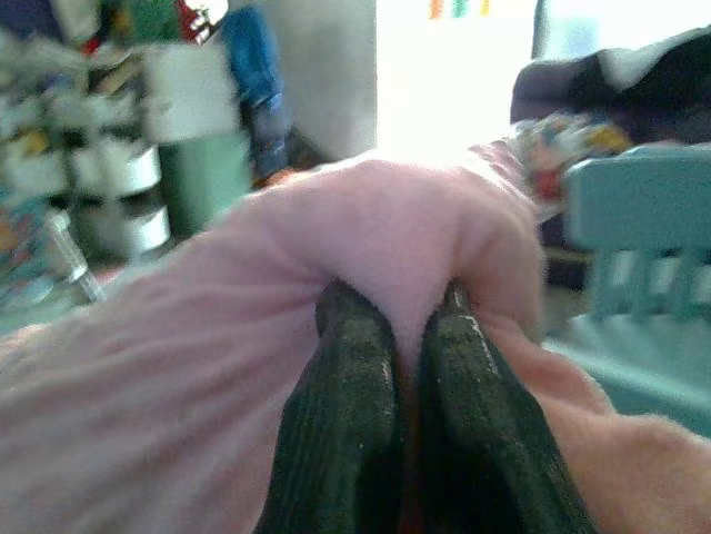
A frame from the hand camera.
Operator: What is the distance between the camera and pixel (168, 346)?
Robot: 10.8 centimeters.
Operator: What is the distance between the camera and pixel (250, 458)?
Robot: 9.0 centimeters.
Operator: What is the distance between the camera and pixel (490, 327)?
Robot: 10.0 centimeters.
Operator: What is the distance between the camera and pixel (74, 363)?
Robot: 11.3 centimeters.
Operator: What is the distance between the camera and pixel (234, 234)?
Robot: 11.9 centimeters.
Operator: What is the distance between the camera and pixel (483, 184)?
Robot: 10.6 centimeters.
